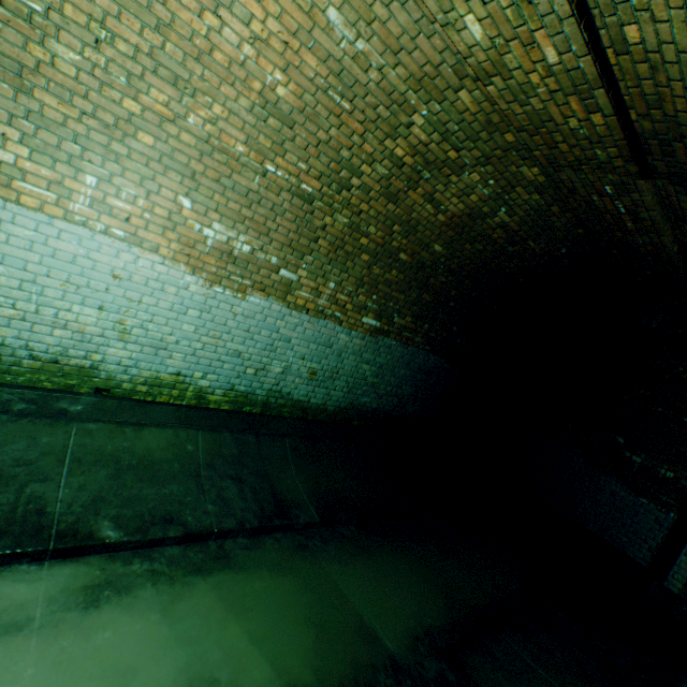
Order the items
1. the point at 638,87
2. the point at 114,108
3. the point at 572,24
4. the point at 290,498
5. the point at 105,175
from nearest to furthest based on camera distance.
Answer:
the point at 572,24 < the point at 638,87 < the point at 114,108 < the point at 105,175 < the point at 290,498

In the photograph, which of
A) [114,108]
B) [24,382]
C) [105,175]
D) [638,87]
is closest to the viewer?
[638,87]

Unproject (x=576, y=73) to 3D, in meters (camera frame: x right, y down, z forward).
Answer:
(1.64, -1.90, 2.42)

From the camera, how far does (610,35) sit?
219 centimetres

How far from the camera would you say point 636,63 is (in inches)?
89.4

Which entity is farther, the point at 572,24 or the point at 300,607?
the point at 300,607

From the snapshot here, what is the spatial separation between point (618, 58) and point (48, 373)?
540 cm

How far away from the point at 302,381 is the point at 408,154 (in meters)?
3.28

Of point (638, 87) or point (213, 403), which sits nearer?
point (638, 87)

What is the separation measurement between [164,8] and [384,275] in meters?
3.60

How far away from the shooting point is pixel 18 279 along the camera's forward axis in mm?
3094

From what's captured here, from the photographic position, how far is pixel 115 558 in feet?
9.25

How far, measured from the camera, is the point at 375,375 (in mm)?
5949

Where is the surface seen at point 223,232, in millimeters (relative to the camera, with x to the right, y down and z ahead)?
(-1339, -1243, 3844)

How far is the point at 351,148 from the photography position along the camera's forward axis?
12.2ft

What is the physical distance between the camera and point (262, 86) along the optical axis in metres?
3.10

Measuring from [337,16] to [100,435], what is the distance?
4381 mm

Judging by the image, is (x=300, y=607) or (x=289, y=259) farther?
(x=289, y=259)

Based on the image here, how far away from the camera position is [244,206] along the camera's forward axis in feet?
12.5

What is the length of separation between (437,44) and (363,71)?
2.12 ft

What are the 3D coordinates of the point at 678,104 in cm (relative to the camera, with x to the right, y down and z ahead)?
(231, -164, 237)

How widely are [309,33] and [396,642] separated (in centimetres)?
527

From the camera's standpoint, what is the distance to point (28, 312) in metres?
3.21
